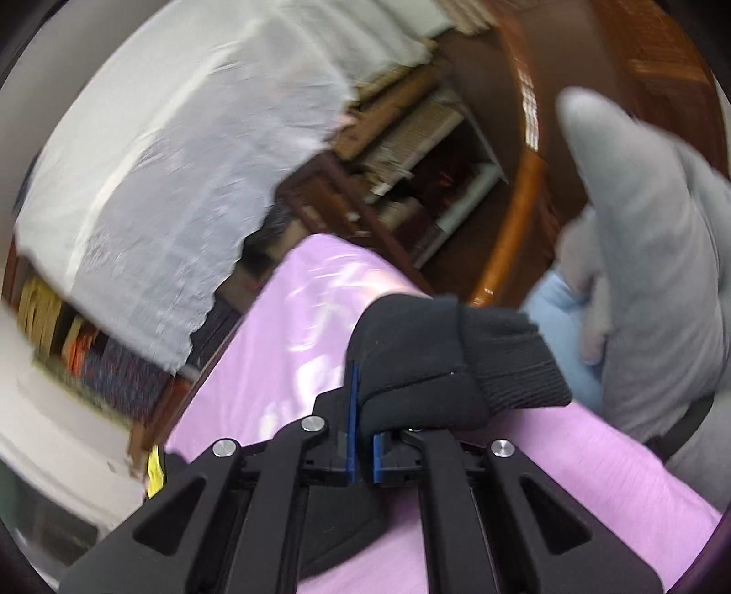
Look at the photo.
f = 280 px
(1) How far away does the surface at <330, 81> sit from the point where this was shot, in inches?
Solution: 33.0 in from the camera.
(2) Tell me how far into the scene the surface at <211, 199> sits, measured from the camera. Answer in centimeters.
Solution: 88.3 cm.
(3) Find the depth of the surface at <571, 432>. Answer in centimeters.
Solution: It's about 10.6 cm away.
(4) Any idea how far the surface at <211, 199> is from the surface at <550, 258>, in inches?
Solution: Around 41.4 in, point to point.
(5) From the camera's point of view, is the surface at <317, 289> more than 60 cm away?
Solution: no
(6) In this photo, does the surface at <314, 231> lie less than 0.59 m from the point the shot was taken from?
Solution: no
